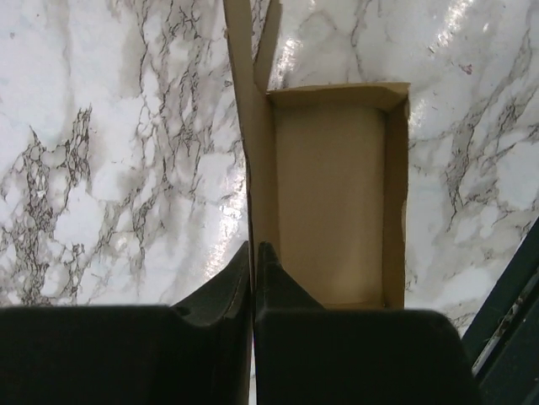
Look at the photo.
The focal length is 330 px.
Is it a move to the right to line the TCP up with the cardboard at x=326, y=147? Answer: yes
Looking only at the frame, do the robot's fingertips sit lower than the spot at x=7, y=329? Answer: no
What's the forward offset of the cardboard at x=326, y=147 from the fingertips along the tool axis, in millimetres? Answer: approximately 121 millimetres
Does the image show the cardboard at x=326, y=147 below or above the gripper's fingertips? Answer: above
